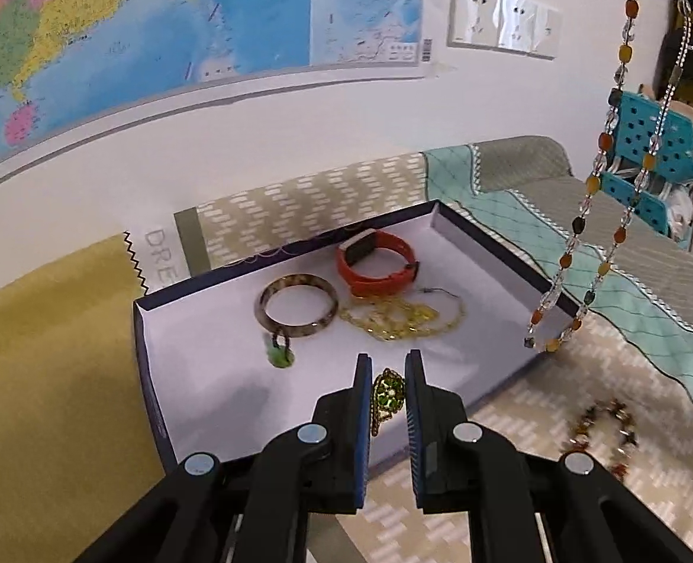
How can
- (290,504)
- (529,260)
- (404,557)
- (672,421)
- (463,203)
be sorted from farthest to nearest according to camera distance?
(463,203) > (529,260) > (672,421) > (404,557) > (290,504)

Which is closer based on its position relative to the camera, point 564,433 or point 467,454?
point 467,454

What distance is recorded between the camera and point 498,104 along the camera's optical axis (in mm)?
453

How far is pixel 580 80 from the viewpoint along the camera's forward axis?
0.511 metres

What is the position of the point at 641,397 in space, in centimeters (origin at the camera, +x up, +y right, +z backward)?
(-9.4, 22.7, -20.3)

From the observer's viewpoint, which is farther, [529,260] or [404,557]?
[529,260]

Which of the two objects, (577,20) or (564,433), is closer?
(564,433)

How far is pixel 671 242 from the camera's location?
34.7 centimetres

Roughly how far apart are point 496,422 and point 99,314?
34.0cm

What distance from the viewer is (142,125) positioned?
25.9cm

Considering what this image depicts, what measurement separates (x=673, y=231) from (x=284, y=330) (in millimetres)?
895

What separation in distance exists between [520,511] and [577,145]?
81.2cm

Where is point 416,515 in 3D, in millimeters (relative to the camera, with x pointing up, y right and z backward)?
(-130, 35, -167)

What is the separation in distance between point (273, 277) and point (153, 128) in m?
0.173

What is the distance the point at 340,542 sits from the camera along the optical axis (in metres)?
0.157

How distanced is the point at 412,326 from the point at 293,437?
0.652 feet

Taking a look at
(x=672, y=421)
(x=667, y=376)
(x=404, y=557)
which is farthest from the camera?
(x=667, y=376)

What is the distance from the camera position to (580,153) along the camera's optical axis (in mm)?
651

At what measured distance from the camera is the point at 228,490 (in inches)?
2.69

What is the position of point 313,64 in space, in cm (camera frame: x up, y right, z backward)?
(20.9, -3.7, -30.6)

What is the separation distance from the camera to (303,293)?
0.962ft

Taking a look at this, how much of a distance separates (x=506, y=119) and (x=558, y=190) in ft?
0.456

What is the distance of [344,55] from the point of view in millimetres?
314
